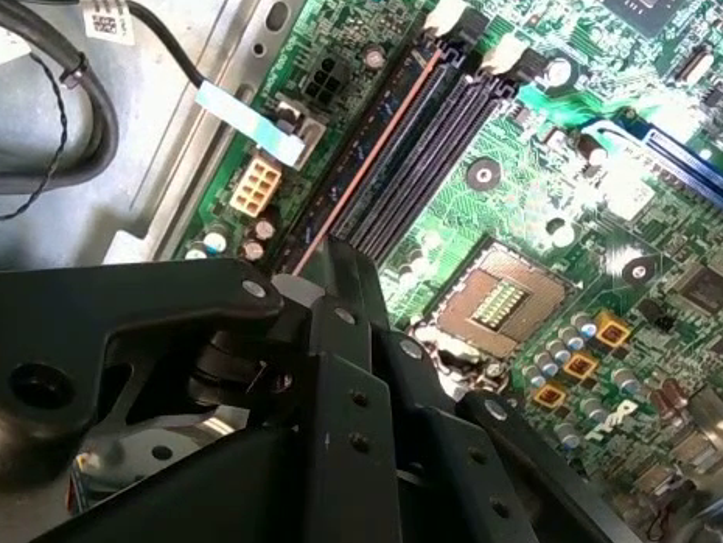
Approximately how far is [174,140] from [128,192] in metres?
0.03

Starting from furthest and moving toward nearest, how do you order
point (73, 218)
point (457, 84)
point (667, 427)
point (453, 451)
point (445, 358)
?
point (667, 427) > point (445, 358) > point (73, 218) > point (457, 84) > point (453, 451)

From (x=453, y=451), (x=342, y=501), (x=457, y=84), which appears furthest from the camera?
(x=457, y=84)

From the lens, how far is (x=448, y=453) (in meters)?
0.09

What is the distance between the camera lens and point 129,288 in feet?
0.30

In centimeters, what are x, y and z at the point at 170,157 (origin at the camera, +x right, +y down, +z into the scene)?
(-7.0, -4.1, 22.1)

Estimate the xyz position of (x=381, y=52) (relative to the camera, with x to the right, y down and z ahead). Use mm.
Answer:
(6, -66, 187)

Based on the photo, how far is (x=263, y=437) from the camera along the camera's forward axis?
0.275ft

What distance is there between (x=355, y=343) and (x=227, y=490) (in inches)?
1.73

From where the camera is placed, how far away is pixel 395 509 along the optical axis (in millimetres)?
72

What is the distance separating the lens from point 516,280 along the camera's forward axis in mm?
238

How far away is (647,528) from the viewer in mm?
276

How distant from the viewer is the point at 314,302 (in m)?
0.12

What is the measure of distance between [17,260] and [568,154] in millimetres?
211

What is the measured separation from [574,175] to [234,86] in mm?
121

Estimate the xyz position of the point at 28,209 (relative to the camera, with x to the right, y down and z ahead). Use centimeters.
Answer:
(-12.7, -2.4, 22.6)

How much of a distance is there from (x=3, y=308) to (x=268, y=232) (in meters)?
0.14

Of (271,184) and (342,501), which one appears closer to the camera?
(342,501)

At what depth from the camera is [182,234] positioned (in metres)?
0.22

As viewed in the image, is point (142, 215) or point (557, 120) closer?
point (557, 120)

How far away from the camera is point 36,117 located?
0.21m

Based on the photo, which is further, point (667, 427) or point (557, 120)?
point (667, 427)

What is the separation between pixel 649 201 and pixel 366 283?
13.4 cm
